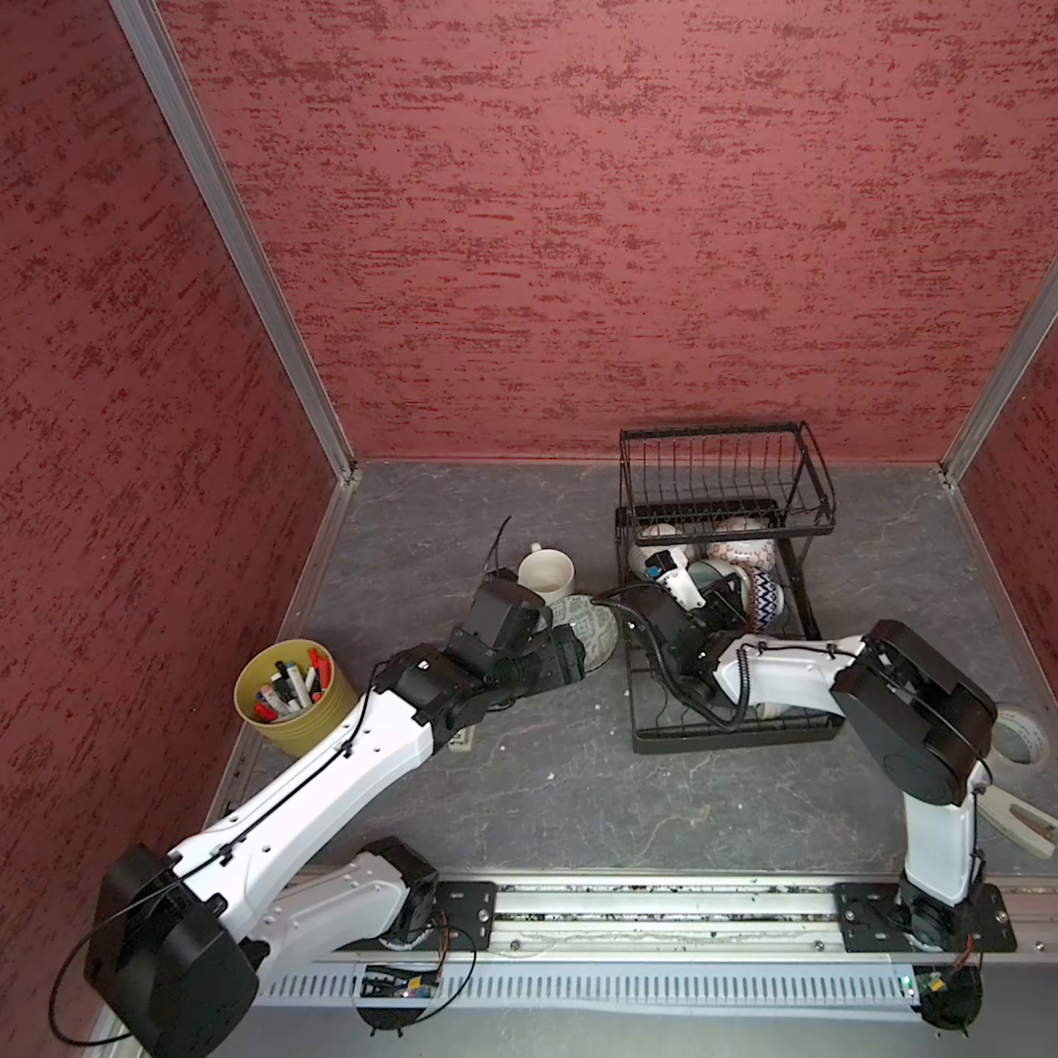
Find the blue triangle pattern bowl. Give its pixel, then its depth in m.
(753, 555), 1.026 m
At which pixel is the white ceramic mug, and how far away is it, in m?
(548, 571), 0.999 m
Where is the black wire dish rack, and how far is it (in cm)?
(711, 482), 94.0 cm
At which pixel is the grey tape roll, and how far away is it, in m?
(1011, 733), 0.903 m
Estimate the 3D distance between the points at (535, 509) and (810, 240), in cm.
62.7
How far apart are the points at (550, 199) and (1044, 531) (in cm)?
91.0
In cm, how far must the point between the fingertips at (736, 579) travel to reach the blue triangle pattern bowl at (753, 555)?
11.4
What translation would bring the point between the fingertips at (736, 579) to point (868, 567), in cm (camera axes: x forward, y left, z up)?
16.8, -25.7, 0.7
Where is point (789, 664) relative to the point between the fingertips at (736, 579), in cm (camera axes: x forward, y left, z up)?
-31.7, 0.6, -5.3
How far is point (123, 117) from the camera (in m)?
0.727
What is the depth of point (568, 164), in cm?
84.2
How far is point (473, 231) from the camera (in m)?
0.915
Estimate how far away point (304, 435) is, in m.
1.139
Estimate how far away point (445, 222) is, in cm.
90.5
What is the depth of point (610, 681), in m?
0.953
